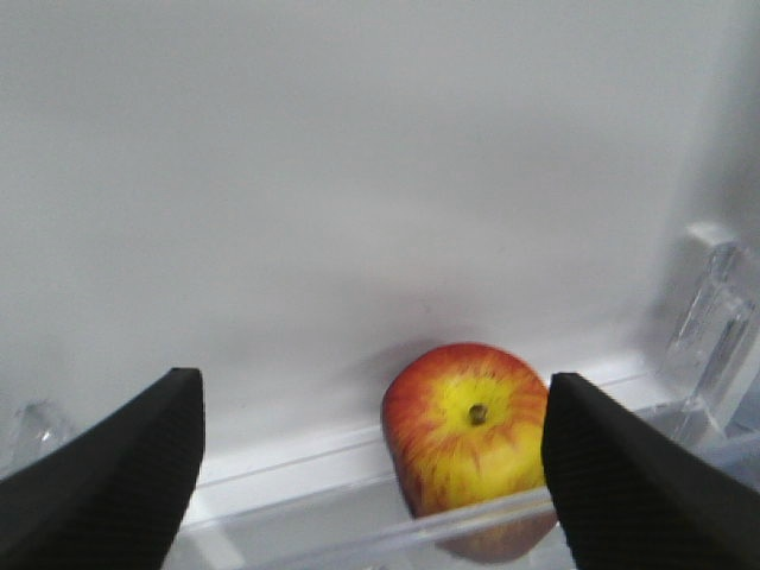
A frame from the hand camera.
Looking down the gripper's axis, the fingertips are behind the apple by 6.5 centimeters.
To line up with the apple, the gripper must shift right.
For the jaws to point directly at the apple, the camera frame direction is down.
